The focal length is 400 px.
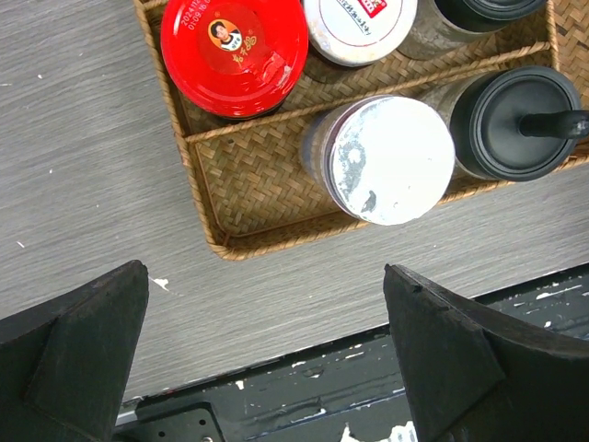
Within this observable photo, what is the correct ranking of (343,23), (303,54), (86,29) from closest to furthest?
(303,54)
(343,23)
(86,29)

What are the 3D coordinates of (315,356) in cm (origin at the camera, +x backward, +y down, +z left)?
(-36.3, 12.4, -1.8)

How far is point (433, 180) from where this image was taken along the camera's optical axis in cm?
17.8

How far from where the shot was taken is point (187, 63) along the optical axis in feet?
0.569

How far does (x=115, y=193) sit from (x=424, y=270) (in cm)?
27.0

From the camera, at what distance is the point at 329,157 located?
178 millimetres

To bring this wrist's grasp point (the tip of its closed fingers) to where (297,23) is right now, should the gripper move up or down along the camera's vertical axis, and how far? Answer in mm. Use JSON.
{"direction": "up", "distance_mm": 105}

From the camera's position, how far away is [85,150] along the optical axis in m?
0.308

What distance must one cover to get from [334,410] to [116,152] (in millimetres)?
301

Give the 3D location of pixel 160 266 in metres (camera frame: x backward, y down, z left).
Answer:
(-0.333, 0.039, 0.115)

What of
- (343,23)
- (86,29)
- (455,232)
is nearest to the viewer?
(343,23)

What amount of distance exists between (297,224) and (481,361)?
25.0 centimetres

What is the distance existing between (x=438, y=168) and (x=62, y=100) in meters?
0.282

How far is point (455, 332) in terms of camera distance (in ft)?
0.310

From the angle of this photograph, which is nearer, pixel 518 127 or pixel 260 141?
pixel 518 127

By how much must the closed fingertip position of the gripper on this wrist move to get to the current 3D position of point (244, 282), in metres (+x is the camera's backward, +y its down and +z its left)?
(-0.193, 0.034, 0.032)

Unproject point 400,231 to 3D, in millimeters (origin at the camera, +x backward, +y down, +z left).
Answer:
(-343, 9, -89)

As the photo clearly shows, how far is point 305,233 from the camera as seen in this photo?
290 mm

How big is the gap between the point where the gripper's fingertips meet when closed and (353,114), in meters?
0.077

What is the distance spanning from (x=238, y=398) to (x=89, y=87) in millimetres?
296

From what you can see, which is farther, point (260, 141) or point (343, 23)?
point (260, 141)

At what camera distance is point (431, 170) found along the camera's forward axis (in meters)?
0.177

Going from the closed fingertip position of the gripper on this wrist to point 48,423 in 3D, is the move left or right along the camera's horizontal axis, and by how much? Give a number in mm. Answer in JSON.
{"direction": "left", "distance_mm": 41}

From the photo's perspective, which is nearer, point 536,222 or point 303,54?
point 303,54

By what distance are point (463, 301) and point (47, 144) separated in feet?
1.060

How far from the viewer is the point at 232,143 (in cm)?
31.5

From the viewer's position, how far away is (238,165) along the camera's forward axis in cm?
31.9
